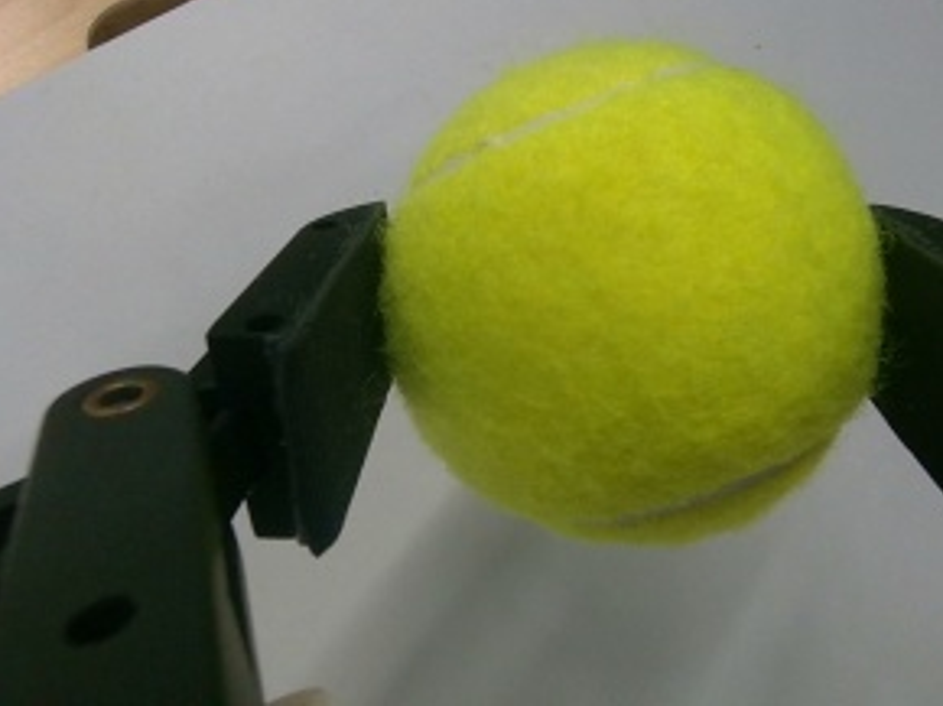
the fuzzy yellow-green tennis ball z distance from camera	0.08 meters
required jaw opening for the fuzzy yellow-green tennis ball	0.07 meters
